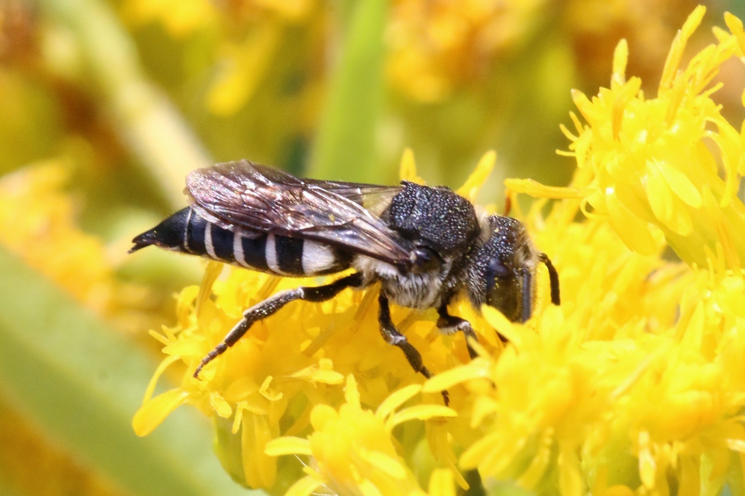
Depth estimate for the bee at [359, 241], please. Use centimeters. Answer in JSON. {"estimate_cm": 3.7}
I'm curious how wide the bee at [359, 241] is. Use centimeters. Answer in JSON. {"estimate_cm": 0.4}
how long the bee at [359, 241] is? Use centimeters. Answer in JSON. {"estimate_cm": 1.1}
